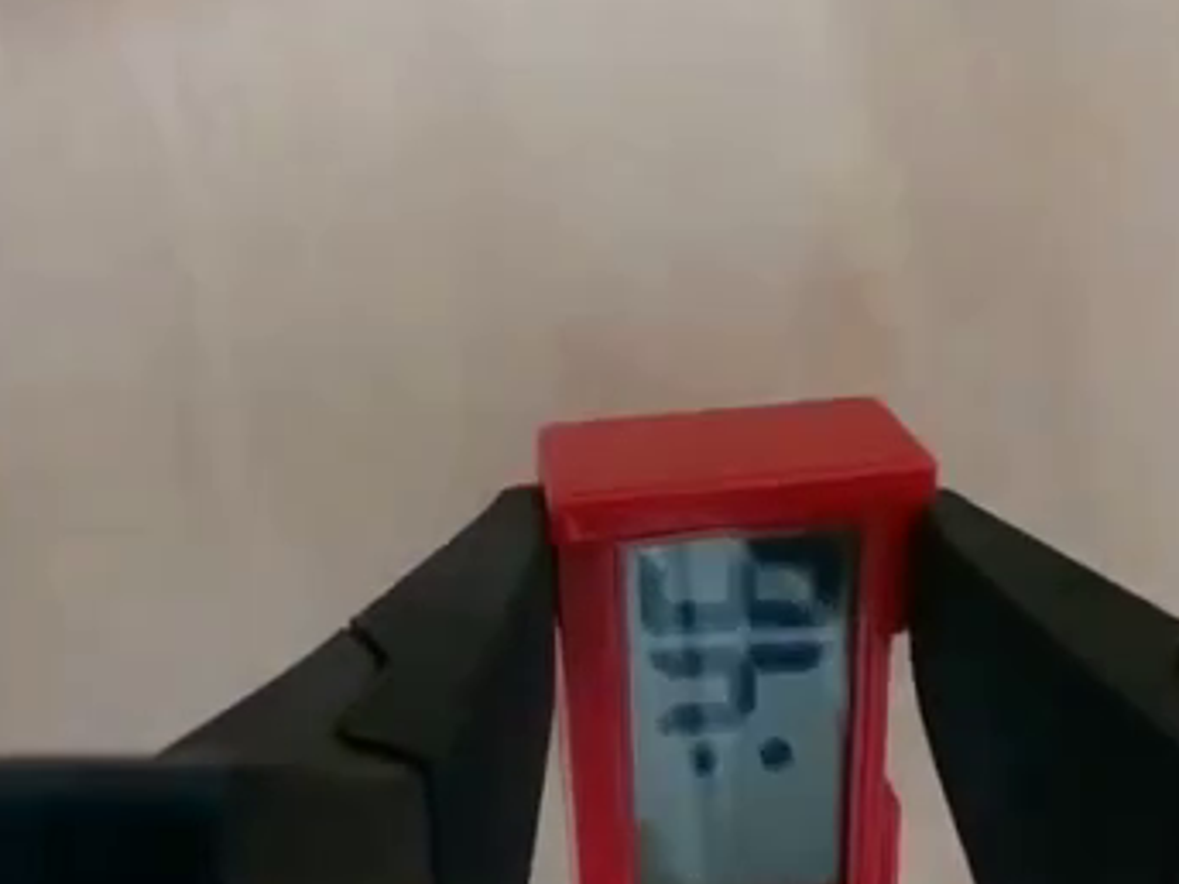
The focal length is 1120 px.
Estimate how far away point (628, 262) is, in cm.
14.1
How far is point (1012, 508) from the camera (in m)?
0.15
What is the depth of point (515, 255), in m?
0.14
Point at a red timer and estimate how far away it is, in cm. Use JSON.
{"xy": [731, 512], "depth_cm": 9.6}
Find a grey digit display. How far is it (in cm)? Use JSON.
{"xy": [738, 597], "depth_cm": 9.8}
